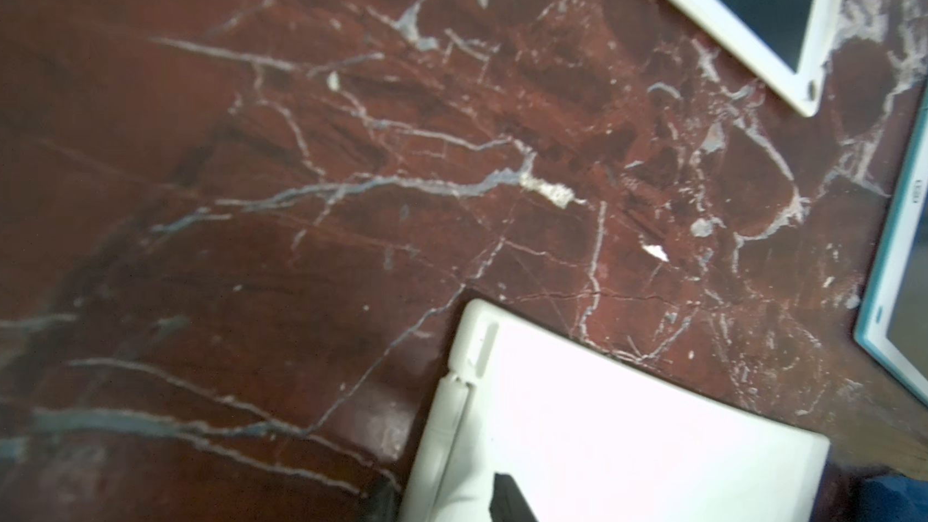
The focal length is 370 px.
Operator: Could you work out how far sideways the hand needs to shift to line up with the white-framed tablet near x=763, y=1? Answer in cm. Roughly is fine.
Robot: right: 12 cm
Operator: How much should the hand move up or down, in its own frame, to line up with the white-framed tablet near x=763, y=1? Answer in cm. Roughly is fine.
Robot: up: 11 cm
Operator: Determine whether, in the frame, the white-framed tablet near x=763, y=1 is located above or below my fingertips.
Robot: above
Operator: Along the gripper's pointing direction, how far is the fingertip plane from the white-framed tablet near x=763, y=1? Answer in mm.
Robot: 105 mm
